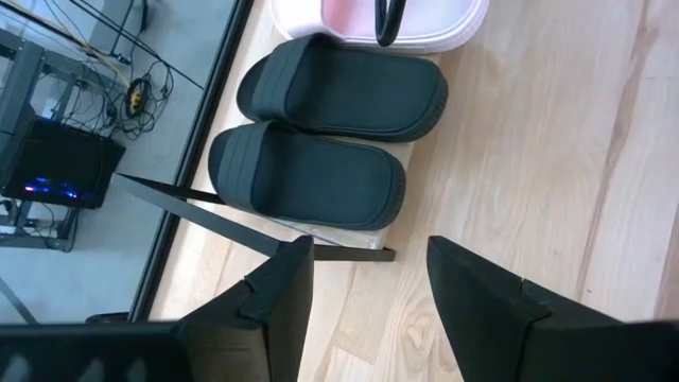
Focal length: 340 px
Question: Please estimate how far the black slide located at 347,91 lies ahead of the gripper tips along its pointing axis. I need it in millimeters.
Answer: 240 millimeters

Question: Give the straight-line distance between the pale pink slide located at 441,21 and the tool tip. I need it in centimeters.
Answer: 25.6 centimeters

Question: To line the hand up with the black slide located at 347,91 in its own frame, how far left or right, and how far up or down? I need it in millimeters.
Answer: left: 6 millimeters, then up: 36 millimeters

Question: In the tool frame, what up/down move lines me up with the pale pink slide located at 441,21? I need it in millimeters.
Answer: up: 94 millimeters

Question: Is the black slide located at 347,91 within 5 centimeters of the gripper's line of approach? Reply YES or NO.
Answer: YES

